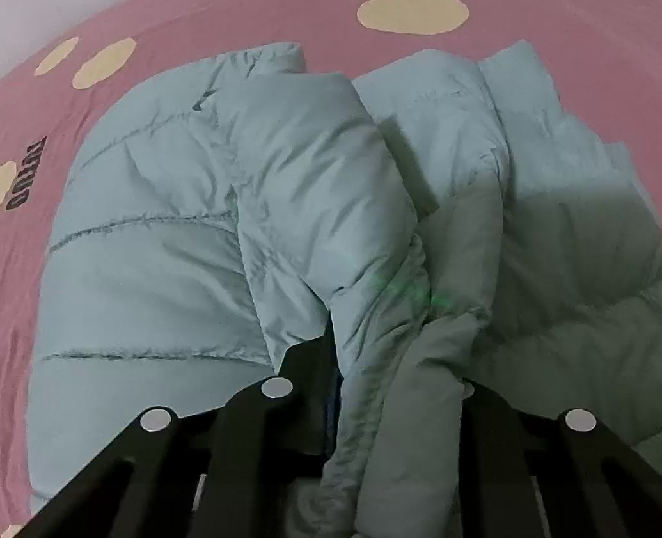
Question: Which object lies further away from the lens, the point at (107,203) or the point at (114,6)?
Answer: The point at (114,6)

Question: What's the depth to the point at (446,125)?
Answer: 5.4 inches

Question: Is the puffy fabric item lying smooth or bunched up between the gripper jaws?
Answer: Bunched up

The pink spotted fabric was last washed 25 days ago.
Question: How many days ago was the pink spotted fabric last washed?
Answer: It was last washed 25 days ago.

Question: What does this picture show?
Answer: Two black gripper jaws are at a pale puffy quilted item lying on pink fabric with yellowish spots.

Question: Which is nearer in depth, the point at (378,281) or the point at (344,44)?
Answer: The point at (378,281)

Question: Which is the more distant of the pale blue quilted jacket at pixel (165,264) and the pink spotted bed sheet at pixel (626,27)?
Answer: The pink spotted bed sheet

